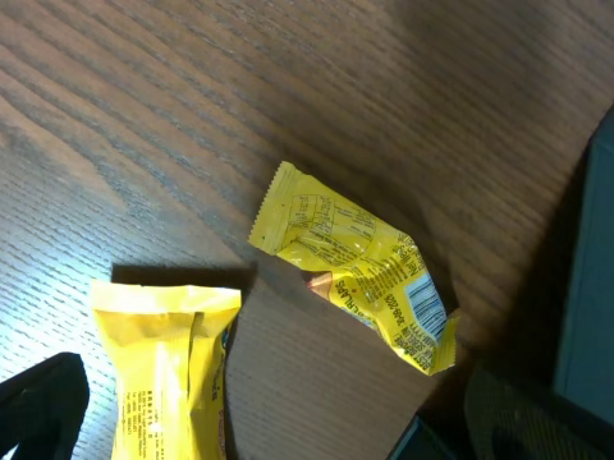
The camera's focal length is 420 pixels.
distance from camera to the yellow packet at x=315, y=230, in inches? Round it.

6in

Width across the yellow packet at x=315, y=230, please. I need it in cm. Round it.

4cm

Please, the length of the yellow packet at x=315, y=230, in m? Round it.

0.10m

